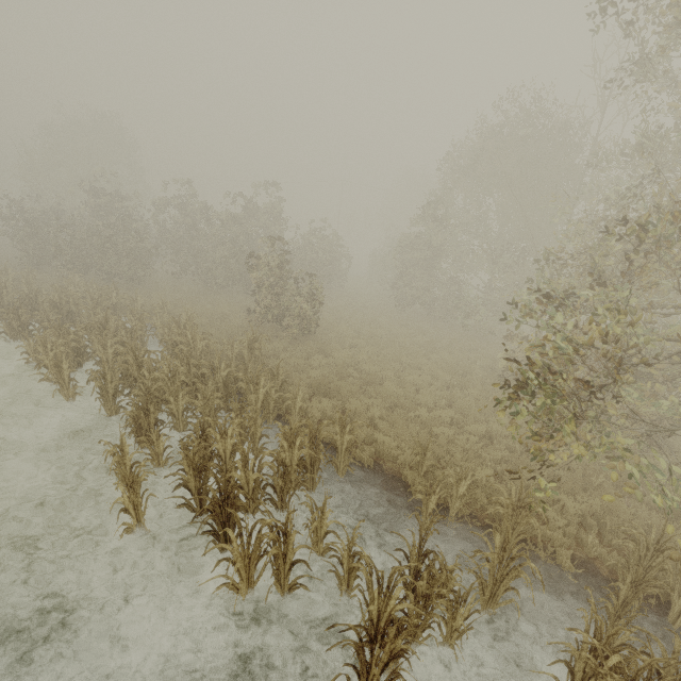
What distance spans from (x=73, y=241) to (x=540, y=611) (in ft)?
89.5

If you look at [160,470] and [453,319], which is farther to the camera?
[453,319]

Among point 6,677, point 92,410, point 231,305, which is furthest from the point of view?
point 231,305

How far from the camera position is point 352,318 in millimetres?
20469

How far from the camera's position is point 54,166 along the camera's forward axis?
1320 inches

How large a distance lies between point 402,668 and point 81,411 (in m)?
10.0

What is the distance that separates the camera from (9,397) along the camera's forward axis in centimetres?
1017

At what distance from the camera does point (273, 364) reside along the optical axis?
12.4 metres

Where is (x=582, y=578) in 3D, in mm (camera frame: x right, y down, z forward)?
(4268, 4193, 6004)

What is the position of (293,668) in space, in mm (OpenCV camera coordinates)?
(-636, 4406, 4570)

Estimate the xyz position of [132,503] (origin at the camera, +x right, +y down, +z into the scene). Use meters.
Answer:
(-3.59, 2.82, 5.88)

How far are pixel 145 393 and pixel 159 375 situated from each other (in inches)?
25.4

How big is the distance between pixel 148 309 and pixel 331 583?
16.3 meters

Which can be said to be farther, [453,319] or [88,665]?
[453,319]

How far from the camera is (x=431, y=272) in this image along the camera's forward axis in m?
21.0

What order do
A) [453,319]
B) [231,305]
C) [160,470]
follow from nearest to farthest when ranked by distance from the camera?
[160,470], [231,305], [453,319]

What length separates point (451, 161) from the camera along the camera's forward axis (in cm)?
2050

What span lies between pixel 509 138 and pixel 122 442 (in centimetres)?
1932

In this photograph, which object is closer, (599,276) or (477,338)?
(599,276)

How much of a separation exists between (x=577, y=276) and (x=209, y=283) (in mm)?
21893

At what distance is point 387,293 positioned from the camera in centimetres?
3114

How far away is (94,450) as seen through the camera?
8.20 m

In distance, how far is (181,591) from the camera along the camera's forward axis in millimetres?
5402
